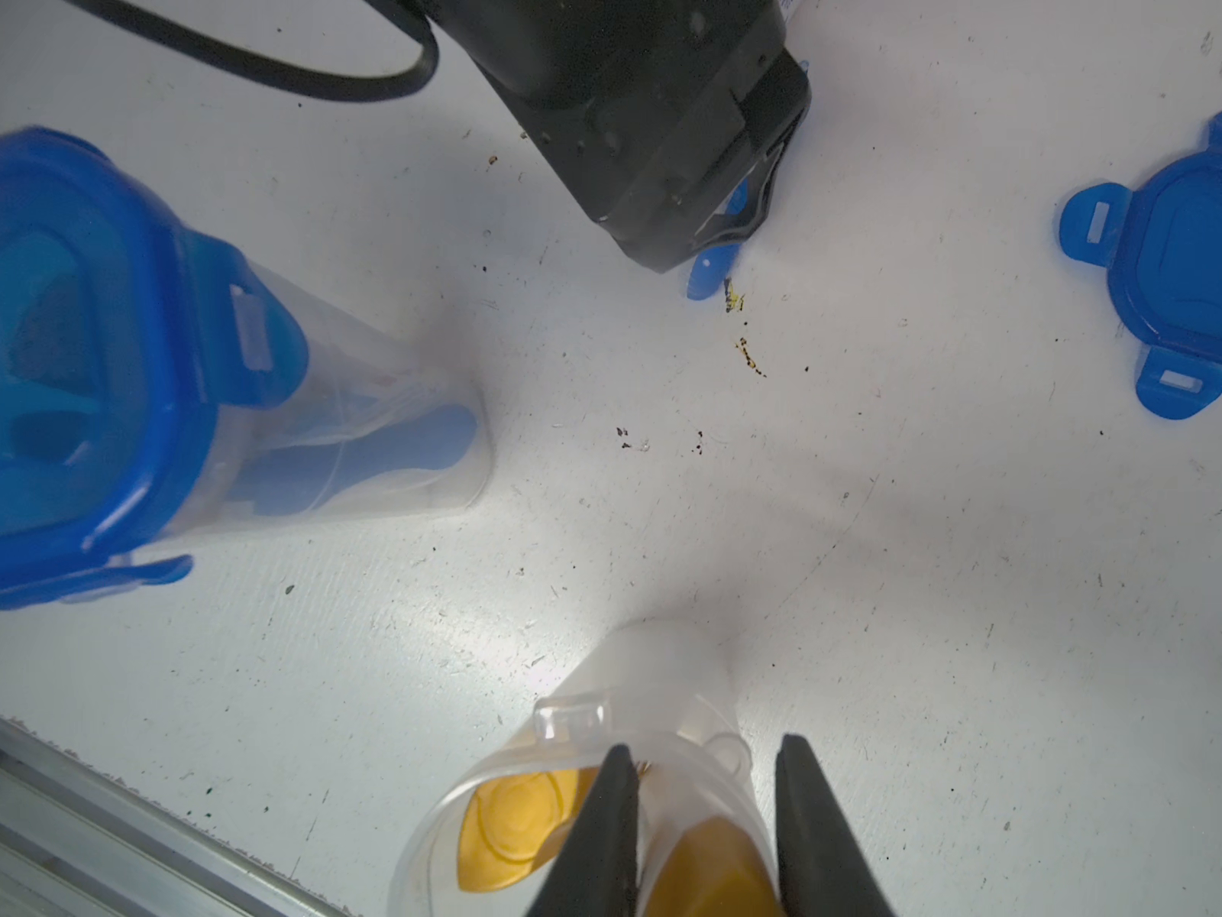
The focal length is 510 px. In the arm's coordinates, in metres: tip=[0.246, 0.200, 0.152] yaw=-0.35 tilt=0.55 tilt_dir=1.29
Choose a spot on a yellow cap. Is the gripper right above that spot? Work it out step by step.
Yellow cap: pixel (700, 865)
Spot straight below the gripper: (684, 773)
Gap right in the image ≈ 0.002 m
Gap up in the image ≈ -0.003 m
Image right, in the arm's axes = (cos(yaw), sin(yaw)) = (cos(-0.35), sin(-0.35)) = (0.939, -0.343)
Image up, in the arm's axes = (-sin(yaw), cos(yaw)) = (0.343, 0.939)
Move = gap right × image right + gap up × image up = 0.002 × (0.939, -0.343) + (-0.003) × (0.343, 0.939) = (0.001, -0.004) m
Goal = tip + move = (0.246, 0.200) + (0.001, -0.004) = (0.247, 0.196) m
Length of the move = √(0.001² + (-0.004)²) = 0.004 m
Lined up (within 0.02 m)? 0.004 < 0.02, so yes
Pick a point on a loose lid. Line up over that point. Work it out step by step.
Loose lid: pixel (1217, 254)
Spot straight below the gripper: (684, 773)
Gap right in the image ≈ 0.222 m
Gap up in the image ≈ 0.155 m
Image right, in the arm's axes = (cos(yaw), sin(yaw)) = (cos(-0.35), sin(-0.35)) = (0.939, -0.343)
Image up, in the arm's axes = (-sin(yaw), cos(yaw)) = (0.343, 0.939)
Move = gap right × image right + gap up × image up = 0.222 × (0.939, -0.343) + 0.155 × (0.343, 0.939) = (0.262, 0.069) m
Goal = tip + move = (0.246, 0.200) + (0.262, 0.069) = (0.508, 0.269) m
Length of the move = √(0.262² + 0.069²) = 0.271 m
Lined up before the move (within 0.02 m)? 0.271 ≥ 0.02, so no
